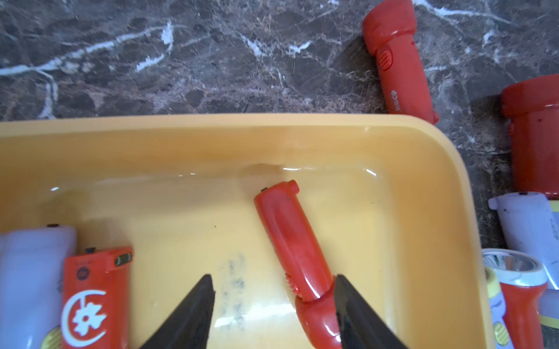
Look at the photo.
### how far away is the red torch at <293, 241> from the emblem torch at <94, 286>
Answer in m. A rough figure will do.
~0.14 m

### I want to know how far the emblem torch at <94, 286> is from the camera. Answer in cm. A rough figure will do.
~14 cm

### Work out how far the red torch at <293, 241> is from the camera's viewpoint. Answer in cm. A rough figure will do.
~15 cm

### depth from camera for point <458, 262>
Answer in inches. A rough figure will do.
~6 in

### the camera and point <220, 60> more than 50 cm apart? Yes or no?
no

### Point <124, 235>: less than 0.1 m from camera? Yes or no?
no

